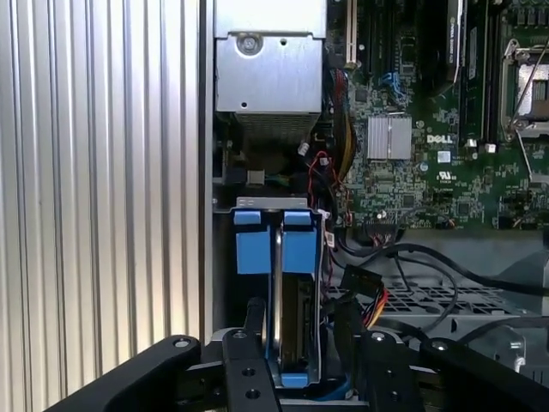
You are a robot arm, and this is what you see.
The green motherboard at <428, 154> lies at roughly 34.7 centimeters from the camera.
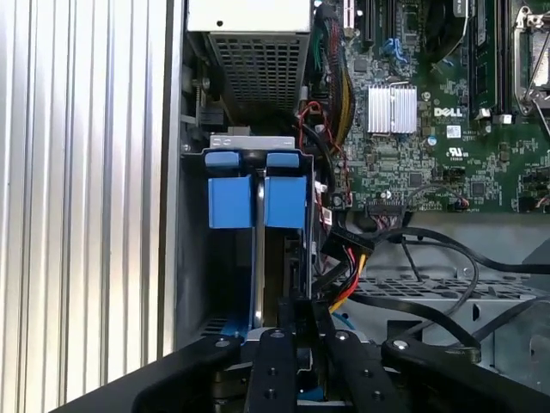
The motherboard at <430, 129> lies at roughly 31.0 centimeters from the camera.
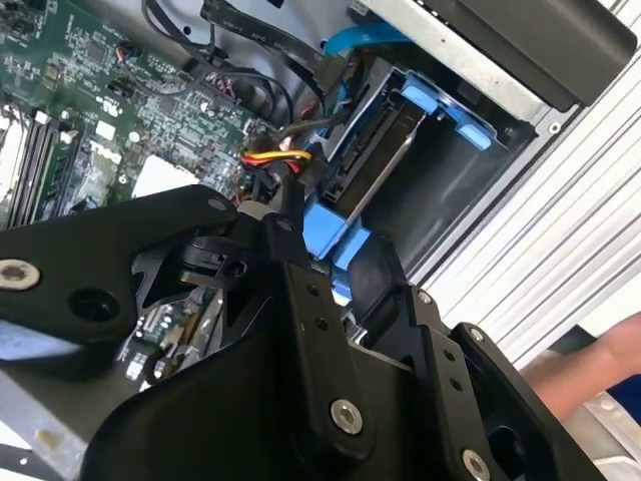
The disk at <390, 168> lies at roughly 19.8 centimeters from the camera.
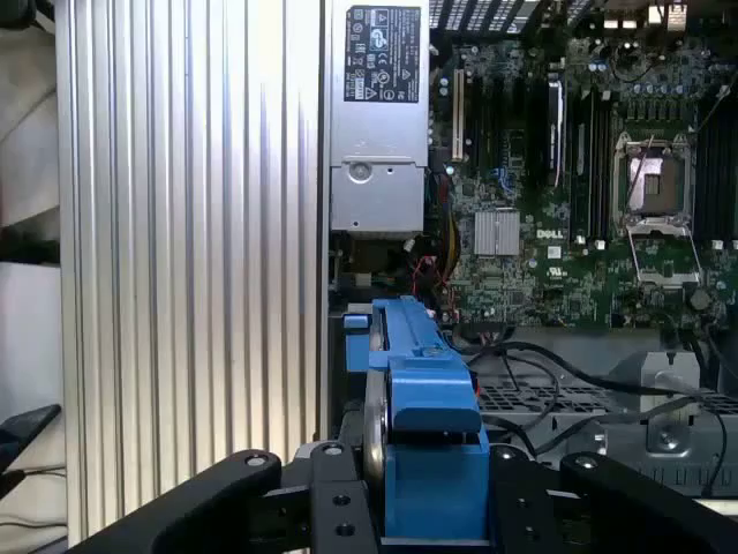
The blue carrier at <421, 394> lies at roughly 11.0 centimeters from the camera.
